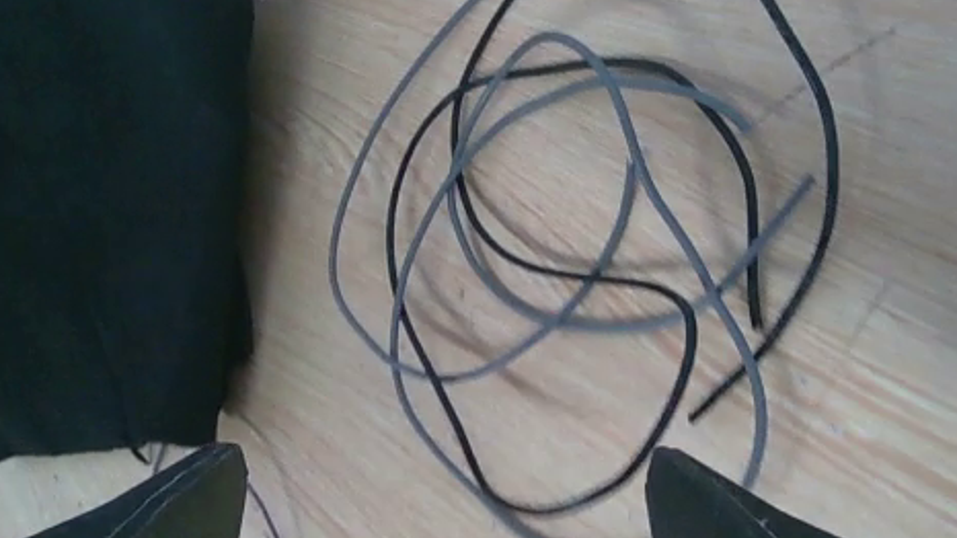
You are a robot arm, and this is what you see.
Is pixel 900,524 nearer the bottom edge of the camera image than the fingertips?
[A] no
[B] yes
[B]
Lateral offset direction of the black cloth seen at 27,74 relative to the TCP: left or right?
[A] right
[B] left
[B]
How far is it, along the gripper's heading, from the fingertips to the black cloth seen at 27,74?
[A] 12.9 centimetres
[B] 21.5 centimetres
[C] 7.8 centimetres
[B]
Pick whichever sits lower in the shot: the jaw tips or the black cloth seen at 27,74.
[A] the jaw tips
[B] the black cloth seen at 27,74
[A]
